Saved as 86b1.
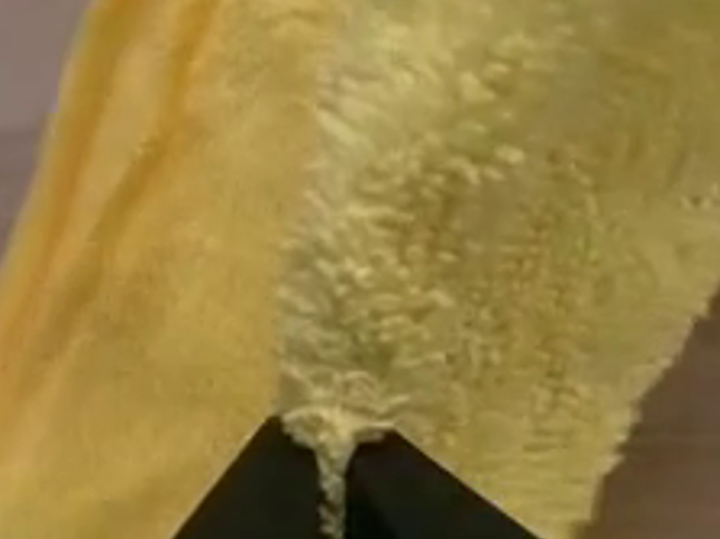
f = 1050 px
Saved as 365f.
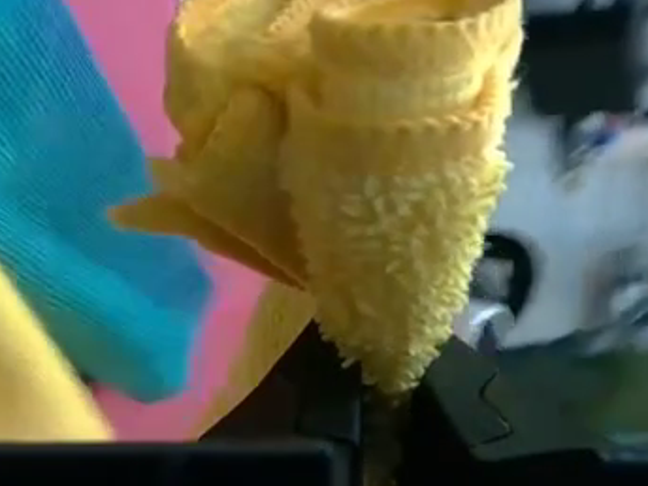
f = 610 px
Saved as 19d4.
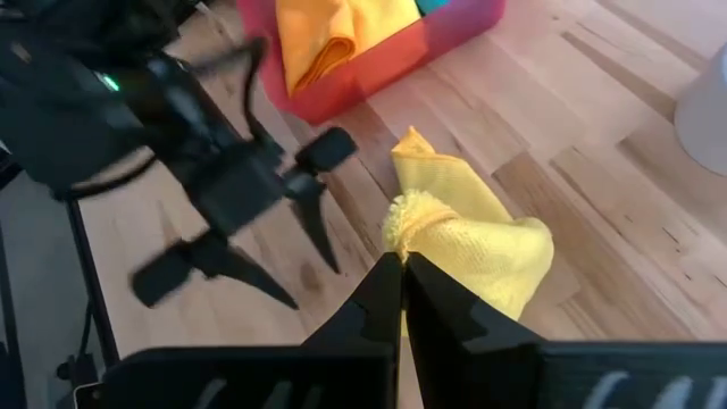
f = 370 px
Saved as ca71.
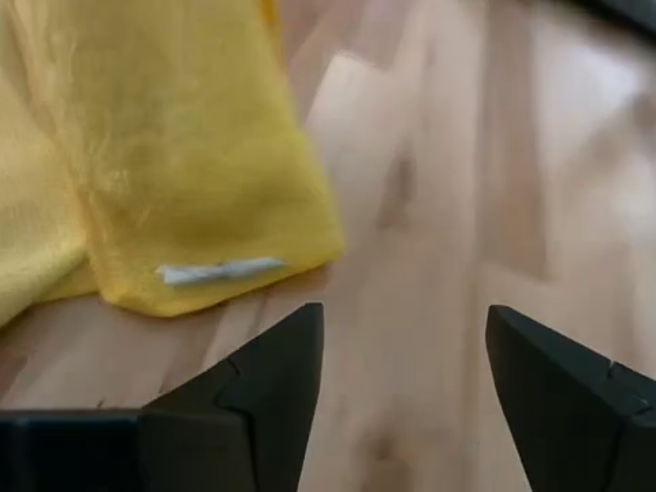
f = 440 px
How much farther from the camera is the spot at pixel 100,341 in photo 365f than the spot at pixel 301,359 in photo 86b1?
105 mm
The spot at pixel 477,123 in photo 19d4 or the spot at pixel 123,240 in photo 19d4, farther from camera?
the spot at pixel 123,240 in photo 19d4
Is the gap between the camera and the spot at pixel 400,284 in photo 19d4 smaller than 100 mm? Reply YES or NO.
YES
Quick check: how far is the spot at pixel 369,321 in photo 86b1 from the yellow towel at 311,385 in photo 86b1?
approx. 9 mm
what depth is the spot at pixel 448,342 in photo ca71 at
approx. 171 mm
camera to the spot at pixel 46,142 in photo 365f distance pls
approx. 179 mm
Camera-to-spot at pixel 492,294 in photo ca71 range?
approx. 189 mm
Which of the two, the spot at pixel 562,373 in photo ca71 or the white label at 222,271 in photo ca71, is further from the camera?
the white label at 222,271 in photo ca71
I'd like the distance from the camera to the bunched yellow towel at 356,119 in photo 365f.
approx. 73 mm
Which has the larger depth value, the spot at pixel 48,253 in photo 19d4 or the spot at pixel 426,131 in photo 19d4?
the spot at pixel 48,253 in photo 19d4
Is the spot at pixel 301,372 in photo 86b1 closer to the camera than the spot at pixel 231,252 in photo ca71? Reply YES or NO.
YES
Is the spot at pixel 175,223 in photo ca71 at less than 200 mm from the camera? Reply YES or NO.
YES
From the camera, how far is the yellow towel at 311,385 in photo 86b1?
approx. 106 mm
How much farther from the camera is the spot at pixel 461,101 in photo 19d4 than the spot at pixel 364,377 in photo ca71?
202 mm
